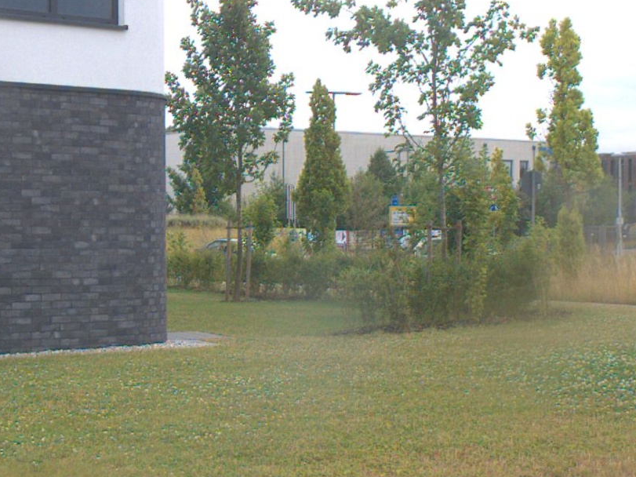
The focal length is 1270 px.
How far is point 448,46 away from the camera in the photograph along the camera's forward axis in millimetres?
18725

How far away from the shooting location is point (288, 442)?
8100mm

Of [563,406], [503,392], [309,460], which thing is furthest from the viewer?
[503,392]

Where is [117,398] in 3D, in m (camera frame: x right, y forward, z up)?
(-1.60, 10.00, -1.22)

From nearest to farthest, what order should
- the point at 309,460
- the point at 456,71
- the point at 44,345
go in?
the point at 309,460, the point at 44,345, the point at 456,71

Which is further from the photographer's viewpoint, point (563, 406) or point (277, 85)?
point (277, 85)

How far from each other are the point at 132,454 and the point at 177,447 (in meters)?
0.36

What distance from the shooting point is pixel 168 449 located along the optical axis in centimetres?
796

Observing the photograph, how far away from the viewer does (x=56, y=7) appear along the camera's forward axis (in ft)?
47.2

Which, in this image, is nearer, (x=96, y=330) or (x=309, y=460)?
(x=309, y=460)

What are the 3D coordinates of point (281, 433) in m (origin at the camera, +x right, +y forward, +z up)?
(-0.24, 8.46, -1.24)

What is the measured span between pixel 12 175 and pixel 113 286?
1782 millimetres

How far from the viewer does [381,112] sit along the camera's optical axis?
1824cm

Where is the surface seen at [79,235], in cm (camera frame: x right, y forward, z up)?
(-274, 1440, 3)

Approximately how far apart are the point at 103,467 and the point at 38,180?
7.08 metres

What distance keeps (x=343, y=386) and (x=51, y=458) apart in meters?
3.59

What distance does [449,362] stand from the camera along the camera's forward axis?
41.2 ft

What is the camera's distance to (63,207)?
1425 cm

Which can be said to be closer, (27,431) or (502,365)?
(27,431)

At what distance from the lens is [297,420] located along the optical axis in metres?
9.11

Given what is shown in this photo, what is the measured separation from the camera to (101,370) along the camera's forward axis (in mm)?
12080

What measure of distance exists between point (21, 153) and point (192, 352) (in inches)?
112

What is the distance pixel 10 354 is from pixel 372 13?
775cm
